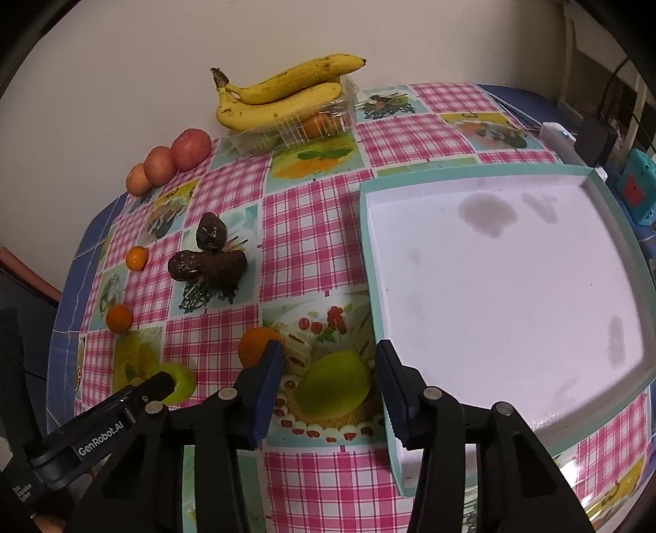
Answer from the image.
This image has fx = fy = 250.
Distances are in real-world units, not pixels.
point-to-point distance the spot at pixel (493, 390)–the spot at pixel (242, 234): 26.9 centimeters
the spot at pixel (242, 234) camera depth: 25.5 centimeters
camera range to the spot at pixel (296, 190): 25.3 centimeters
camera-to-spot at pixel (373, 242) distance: 20.1 centimeters
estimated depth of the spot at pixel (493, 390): 13.2 centimeters
